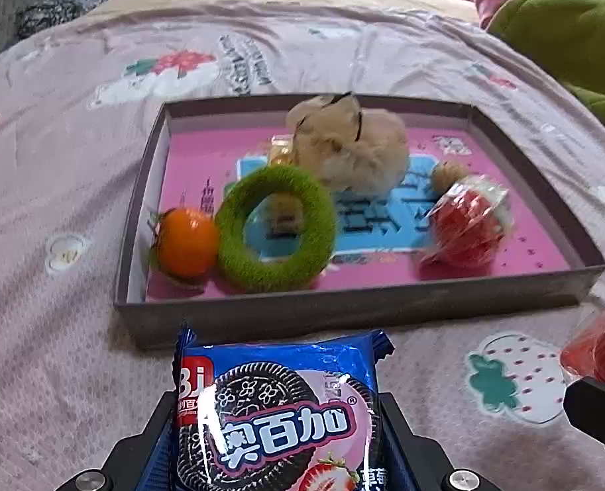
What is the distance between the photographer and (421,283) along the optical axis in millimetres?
197

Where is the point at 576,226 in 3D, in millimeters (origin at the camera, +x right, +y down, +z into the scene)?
(199, -20, 250)

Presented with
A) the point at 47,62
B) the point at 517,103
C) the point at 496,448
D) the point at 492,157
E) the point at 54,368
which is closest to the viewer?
the point at 496,448

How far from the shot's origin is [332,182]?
24.2cm

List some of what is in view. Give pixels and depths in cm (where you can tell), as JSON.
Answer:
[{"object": "shallow grey box", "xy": [355, 306], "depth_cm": 19.8}, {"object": "beige fluffy toy", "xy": [352, 147], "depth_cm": 24.4}, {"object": "green fuzzy ring", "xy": [275, 233]}, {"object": "orange", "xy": [187, 243], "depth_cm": 20.8}, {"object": "biscuit packet", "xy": [275, 438], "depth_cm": 9.1}]

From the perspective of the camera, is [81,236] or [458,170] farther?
[458,170]

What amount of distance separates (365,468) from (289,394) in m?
0.027

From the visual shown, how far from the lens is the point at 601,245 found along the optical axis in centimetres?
27.7

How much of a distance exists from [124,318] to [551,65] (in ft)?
2.596

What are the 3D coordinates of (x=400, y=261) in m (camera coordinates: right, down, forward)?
(0.060, 0.009, 0.245)

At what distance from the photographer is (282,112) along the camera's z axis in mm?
354

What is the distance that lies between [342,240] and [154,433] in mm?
185

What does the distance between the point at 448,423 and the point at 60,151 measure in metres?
0.366

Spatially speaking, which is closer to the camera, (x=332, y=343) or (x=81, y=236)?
(x=332, y=343)

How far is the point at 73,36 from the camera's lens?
24.50 inches

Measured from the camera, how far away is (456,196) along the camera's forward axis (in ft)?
0.736

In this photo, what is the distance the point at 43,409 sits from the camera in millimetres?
156

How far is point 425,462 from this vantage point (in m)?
0.080
